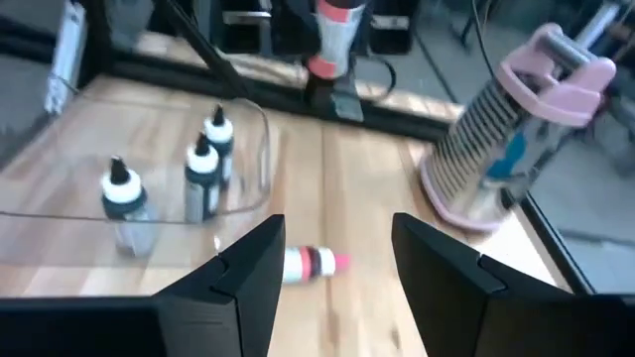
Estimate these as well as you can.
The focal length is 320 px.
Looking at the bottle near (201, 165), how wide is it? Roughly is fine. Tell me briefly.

roughly 32mm

